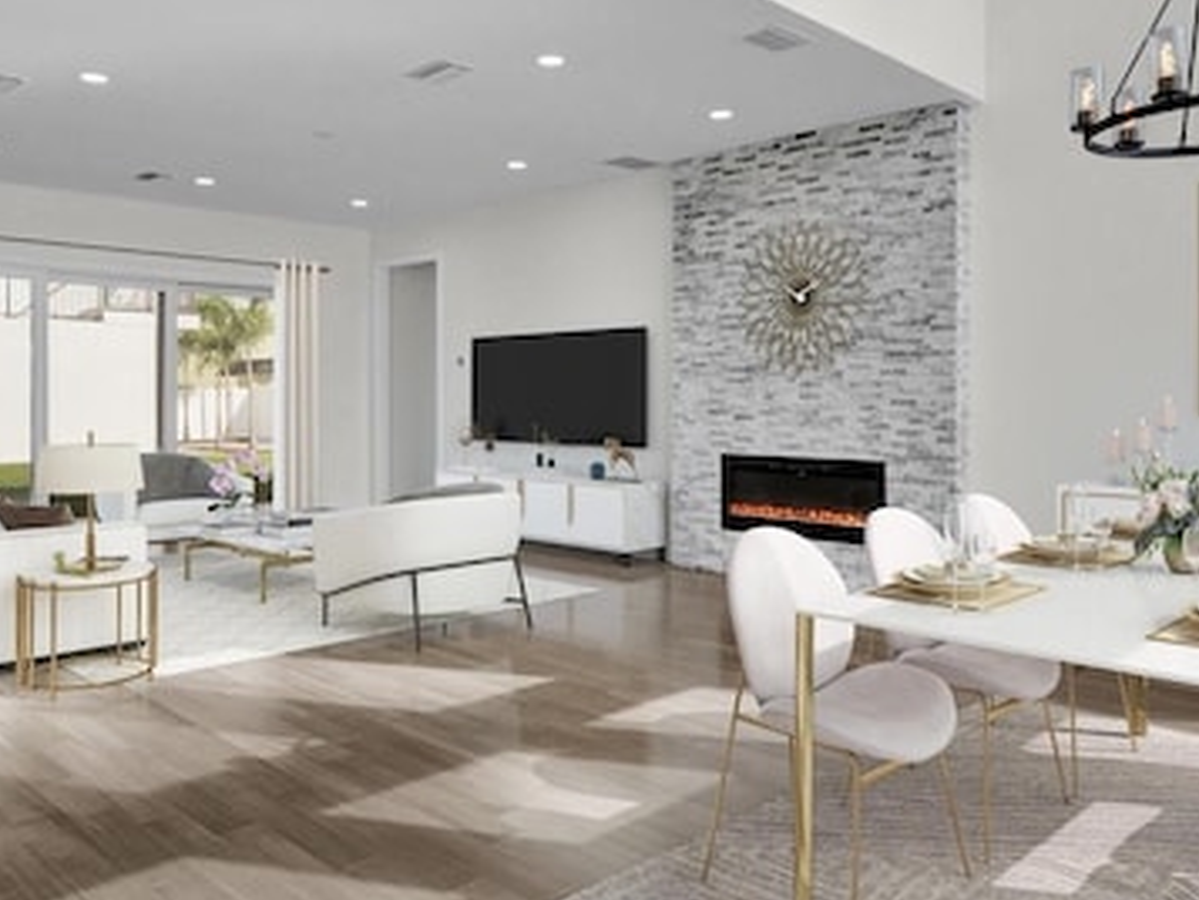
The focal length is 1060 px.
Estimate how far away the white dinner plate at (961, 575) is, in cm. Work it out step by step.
Edge pixels: (900, 577), (1009, 577)
Physical size ≈ 26.7 cm
Size in the image = 1009 − 900 = 109 px
Distance from the camera = focal length × physical size ÷ size in the image = 1060 × 26.7 ÷ 109 = 259.7 cm
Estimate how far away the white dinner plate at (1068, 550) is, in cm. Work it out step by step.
Edge pixels: (1018, 554), (1118, 557)
Physical size ≈ 29.3 cm
Size in the image = √((1118 − 1018)² + (557 − 554)²) = 100 px
Distance from the camera = focal length × physical size ÷ size in the image = 1060 × 29.3 ÷ 100 = 310.6 cm
